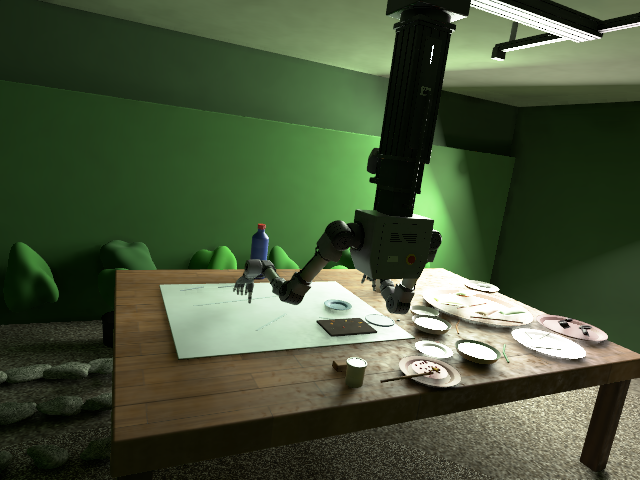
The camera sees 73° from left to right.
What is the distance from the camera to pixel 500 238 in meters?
5.41

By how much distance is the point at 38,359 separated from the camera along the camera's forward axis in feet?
9.51

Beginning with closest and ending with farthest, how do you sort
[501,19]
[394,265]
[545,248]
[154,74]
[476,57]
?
[394,265] < [501,19] < [476,57] < [154,74] < [545,248]

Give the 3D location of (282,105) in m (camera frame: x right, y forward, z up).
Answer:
(-0.348, 4.014, 1.250)

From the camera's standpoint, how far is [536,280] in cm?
492.9

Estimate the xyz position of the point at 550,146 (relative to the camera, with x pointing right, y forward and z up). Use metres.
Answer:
(2.567, 4.812, 1.041)

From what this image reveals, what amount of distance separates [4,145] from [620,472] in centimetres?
447.3

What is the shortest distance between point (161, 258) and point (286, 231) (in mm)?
1141

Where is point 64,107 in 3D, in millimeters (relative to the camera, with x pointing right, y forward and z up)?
(-1865, 3154, 967)

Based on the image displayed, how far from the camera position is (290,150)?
3.94m

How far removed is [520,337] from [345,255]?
2.12 m

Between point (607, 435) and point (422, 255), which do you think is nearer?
point (422, 255)

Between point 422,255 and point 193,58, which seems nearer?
point 422,255

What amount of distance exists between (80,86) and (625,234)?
4924mm

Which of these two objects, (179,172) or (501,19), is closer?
(501,19)

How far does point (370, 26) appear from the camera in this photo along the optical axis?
276.1 cm

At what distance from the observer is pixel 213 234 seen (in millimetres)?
3824

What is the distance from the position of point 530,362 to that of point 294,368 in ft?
3.81

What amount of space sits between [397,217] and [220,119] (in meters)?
2.42

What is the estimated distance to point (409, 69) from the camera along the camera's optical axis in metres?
1.61

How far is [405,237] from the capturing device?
1.73m

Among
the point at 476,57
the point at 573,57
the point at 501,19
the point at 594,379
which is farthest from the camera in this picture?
the point at 476,57

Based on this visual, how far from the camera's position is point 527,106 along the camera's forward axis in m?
5.10
